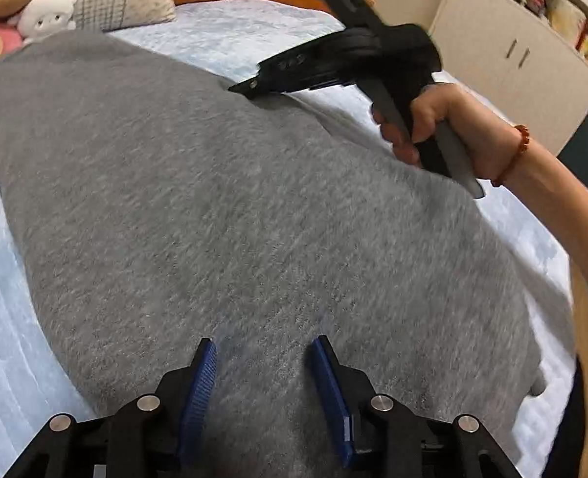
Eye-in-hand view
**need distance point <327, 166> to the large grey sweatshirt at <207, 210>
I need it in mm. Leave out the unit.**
73

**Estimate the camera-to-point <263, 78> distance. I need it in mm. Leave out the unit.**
210

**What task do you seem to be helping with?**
You seem to be helping fold or spread out a garment.

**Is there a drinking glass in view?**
No, there isn't.

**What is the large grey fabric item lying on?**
It is lying on a light blue patterned sheet that looks like bedding.

